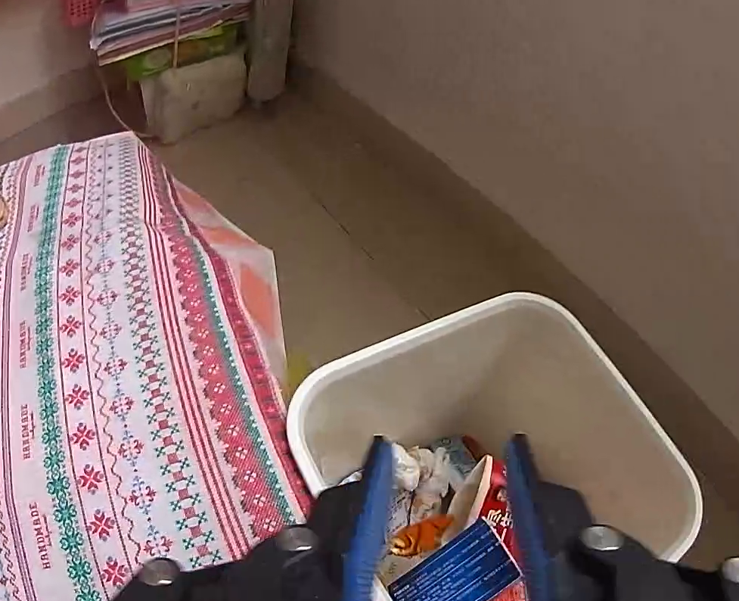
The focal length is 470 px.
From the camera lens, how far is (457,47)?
24.31 inches

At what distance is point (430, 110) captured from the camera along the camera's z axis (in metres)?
0.72

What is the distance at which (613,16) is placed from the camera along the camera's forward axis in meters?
0.41

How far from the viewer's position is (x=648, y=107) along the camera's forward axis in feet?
1.39

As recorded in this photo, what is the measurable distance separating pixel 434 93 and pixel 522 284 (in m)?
0.34

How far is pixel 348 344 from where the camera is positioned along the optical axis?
2.016ft

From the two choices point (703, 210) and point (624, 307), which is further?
point (624, 307)

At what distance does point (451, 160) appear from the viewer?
28.68 inches

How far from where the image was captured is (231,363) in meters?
0.29

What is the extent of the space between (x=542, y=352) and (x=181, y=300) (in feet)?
0.91

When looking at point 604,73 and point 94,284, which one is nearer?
point 94,284

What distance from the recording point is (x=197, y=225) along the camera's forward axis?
0.44m

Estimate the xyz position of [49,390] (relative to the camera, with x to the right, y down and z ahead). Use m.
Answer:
(-0.221, 0.054, 0.258)

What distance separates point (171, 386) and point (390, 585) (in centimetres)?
22.1

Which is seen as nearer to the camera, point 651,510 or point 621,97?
point 651,510

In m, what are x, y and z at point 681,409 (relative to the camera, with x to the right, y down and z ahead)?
(0.424, 0.147, 0.523)

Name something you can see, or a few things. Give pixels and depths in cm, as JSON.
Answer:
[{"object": "white square bin", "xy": [618, 389], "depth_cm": 29.4}, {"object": "blue box", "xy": [455, 582], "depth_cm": 29.9}]

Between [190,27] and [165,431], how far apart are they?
80.8 cm
